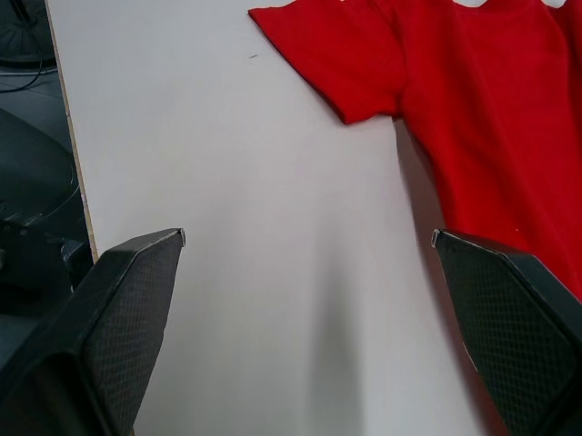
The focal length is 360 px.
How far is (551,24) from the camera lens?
30.1 cm

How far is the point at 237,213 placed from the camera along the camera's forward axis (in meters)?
0.17

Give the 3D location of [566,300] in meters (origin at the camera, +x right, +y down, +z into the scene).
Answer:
(0.047, 0.015, 0.060)

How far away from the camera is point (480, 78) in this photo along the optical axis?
22.9cm

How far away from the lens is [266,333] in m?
0.14

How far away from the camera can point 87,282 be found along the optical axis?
0.07 meters

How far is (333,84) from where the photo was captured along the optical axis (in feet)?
0.74

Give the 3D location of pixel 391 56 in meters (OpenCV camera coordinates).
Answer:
(0.071, -0.109, 0.248)

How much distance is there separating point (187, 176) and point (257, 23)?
138 millimetres

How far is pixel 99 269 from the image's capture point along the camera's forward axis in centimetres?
6.8

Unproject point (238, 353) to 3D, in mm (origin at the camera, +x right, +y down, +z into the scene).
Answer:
(-19, 53, 135)

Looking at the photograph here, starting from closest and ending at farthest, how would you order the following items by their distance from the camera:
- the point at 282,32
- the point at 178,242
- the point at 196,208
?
1. the point at 178,242
2. the point at 196,208
3. the point at 282,32

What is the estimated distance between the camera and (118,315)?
62mm

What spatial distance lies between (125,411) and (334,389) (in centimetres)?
8.9

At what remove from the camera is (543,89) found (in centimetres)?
26.1

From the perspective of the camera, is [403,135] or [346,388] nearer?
[346,388]

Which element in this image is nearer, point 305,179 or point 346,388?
point 346,388

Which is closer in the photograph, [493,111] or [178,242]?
[178,242]

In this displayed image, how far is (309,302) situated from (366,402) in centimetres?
4.3

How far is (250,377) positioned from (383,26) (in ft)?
0.85

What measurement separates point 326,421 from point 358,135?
5.83 inches

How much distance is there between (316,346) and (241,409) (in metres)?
0.04

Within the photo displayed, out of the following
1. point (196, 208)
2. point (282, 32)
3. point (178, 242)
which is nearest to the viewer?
point (178, 242)
